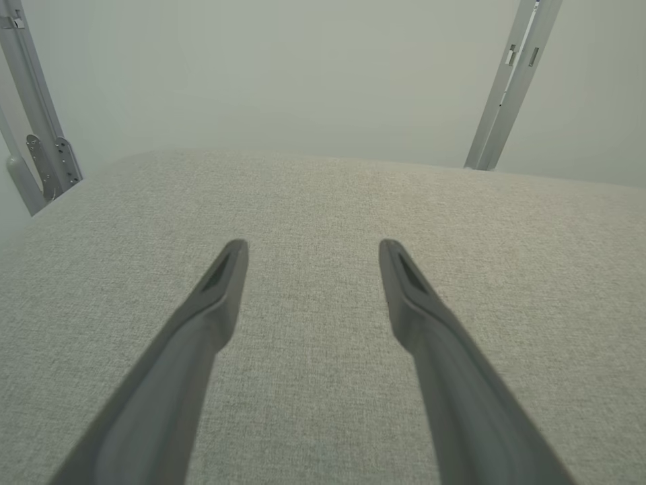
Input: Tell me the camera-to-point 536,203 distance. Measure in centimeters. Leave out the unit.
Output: 37.6
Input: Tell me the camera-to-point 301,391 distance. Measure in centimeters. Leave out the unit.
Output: 18.6
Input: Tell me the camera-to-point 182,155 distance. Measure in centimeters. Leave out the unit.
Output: 43.1
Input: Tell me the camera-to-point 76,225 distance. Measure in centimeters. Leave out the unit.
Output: 29.0
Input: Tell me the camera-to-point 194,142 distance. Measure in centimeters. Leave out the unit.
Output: 75.5
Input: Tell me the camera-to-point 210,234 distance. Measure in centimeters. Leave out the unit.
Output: 28.3
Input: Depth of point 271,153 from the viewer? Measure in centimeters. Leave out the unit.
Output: 45.3
